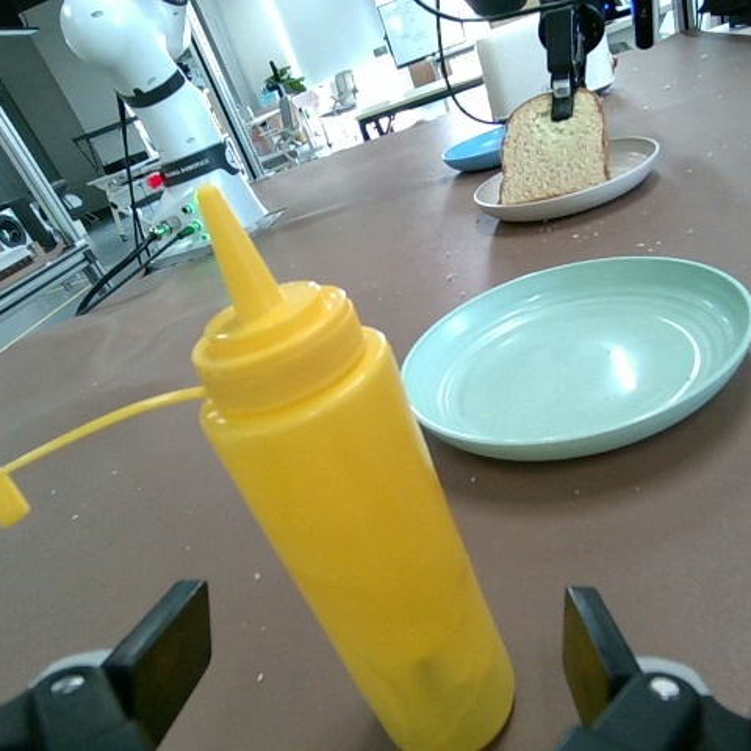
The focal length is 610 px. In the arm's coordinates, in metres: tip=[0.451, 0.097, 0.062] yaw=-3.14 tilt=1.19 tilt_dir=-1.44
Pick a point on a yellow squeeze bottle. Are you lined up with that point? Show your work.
Yellow squeeze bottle: at (309, 423)
Where the gripper would land if lowered straight down: (392, 598)
Gap right in the image: about 0.006 m, after correcting for the viewing angle (in raw pixels, the point is left of the landing spot)
Gap up in the image: about -0.008 m, after correcting for the viewing angle (in raw pixels, the point is above the landing spot)
Image right, in the arm's axes = (cos(yaw), sin(yaw)) = (cos(-3.14), sin(-3.14)) = (-1.000, -0.002)
Image up, in the arm's axes = (-sin(yaw), cos(yaw)) = (0.002, -1.000)
Move = gap right * image right + gap up * image up = 0.006 * (-1.000, -0.002) + (-0.008) * (0.002, -1.000) = (-0.006, 0.008) m
New position = tip + move = (0.451, 0.097) + (-0.006, 0.008) = (0.445, 0.105) m
Distance to move = sqrt((-0.006)^2 + 0.008^2) = 0.010 m
Lined up (within 0.02 m)? 0.010 < 0.02, so yes
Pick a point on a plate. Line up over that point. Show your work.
Plate: at (576, 359)
Where the gripper would land if lowered straight down: (392, 598)
Gap right in the image: about 0.082 m
Gap up in the image: about 0.205 m
Image right, in the arm's axes = (cos(yaw), sin(yaw)) = (cos(-3.14), sin(-3.14)) = (-1.000, -0.002)
Image up, in the arm's axes = (-sin(yaw), cos(yaw)) = (0.002, -1.000)
Move = gap right * image right + gap up * image up = 0.082 * (-1.000, -0.002) + 0.205 * (0.002, -1.000) = (-0.082, -0.205) m
New position = tip + move = (0.451, 0.097) + (-0.082, -0.205) = (0.369, -0.108) m
Distance to move = sqrt((-0.082)^2 + (-0.205)^2) = 0.221 m
Already lined up (within 0.02 m)? 0.221 >= 0.02, so no
